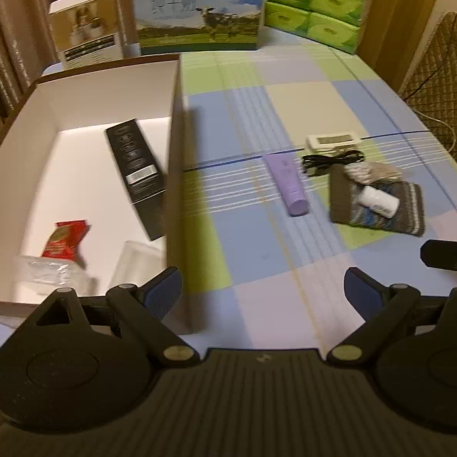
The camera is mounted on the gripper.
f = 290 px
The physical width of the lilac cylindrical tube at pixel [288, 184] comes out to 3 centimetres.
The long black carton at pixel [136, 172] and the grey striped knitted cloth at pixel [346, 205] differ in depth, and the closer of them is the long black carton.
In terms of distance to the camera, between the checked blue-and-green worktop at pixel [256, 118] and the lilac cylindrical tube at pixel [288, 184] the larger belongs to the checked blue-and-green worktop.
Straight-line distance, the red foil packet at pixel [65, 240] to the checked blue-and-green worktop at pixel [256, 118]: 34 centimetres.
The red foil packet at pixel [65, 240] appears at a camera distance of 27 centimetres.
